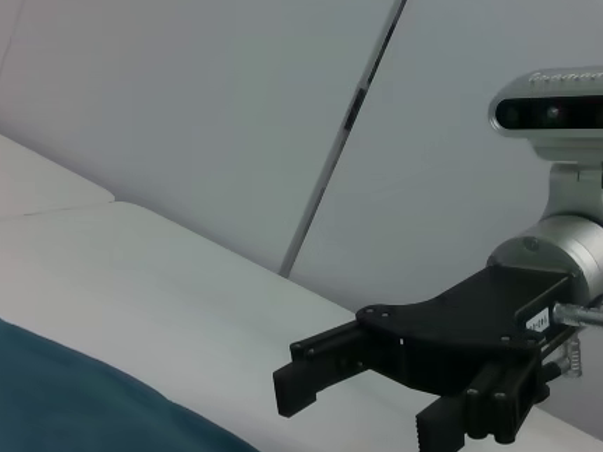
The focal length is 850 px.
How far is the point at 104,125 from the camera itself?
885 mm

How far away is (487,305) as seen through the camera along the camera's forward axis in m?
0.389

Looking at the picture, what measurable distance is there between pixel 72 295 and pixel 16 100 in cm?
39.5

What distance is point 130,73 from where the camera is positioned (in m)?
0.865

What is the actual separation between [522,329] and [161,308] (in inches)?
13.48

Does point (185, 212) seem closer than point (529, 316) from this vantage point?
No

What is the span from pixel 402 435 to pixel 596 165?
259 millimetres

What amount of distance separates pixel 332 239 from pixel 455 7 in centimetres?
24.3

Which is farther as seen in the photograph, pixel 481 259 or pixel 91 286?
pixel 481 259

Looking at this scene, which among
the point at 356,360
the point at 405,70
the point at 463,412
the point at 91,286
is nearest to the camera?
the point at 463,412

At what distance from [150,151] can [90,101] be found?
8.6 centimetres

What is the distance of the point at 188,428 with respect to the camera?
1.515 feet

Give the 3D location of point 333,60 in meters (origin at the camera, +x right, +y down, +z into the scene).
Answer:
(0.030, -0.155, 0.794)

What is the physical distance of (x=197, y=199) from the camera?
0.865m

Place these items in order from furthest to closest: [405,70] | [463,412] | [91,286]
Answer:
[405,70]
[91,286]
[463,412]

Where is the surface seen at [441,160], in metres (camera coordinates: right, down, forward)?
(0.127, -0.060, 0.779)

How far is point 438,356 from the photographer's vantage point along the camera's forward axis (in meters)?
0.369

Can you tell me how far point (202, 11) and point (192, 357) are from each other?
0.388 m

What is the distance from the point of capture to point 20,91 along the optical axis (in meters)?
0.912

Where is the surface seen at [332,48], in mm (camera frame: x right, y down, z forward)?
(29, -166, 793)

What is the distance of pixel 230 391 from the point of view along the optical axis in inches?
22.04

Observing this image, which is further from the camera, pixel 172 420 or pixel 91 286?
pixel 91 286

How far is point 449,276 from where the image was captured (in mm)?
798
